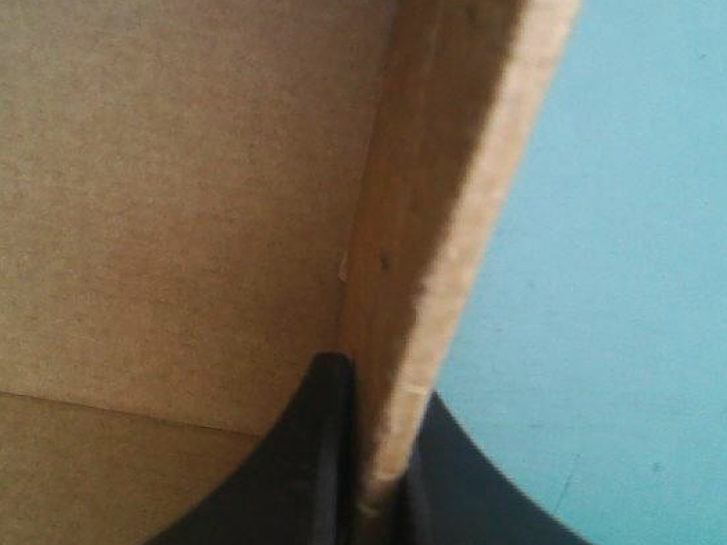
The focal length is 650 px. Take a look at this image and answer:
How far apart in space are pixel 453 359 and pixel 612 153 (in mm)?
106

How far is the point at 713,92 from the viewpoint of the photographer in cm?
26.8

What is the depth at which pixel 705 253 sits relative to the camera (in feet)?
0.892

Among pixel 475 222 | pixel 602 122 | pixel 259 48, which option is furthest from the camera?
pixel 602 122

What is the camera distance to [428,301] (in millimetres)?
76

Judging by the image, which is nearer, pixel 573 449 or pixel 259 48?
pixel 259 48

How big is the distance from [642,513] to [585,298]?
9.0 cm

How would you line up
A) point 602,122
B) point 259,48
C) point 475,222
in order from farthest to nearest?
point 602,122, point 259,48, point 475,222

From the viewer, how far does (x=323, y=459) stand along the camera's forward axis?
0.279 ft

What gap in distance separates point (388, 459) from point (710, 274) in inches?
9.12

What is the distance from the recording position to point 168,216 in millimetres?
179

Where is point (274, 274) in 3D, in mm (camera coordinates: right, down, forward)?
(-25, 1, 183)

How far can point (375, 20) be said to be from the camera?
15.9 centimetres

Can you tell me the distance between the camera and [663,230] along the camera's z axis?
271 millimetres

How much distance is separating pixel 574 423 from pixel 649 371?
0.121 ft

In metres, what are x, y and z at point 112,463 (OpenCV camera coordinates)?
(-0.070, 0.053, 0.186)

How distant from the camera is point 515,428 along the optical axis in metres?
0.273

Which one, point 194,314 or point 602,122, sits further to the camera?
point 602,122

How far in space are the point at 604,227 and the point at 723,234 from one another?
1.92 inches

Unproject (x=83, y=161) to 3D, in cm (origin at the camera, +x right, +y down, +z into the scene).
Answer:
(-7.5, -3.0, 17.3)

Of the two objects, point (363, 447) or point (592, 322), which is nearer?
point (363, 447)

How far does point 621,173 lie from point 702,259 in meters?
0.048

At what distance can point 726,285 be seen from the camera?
273mm
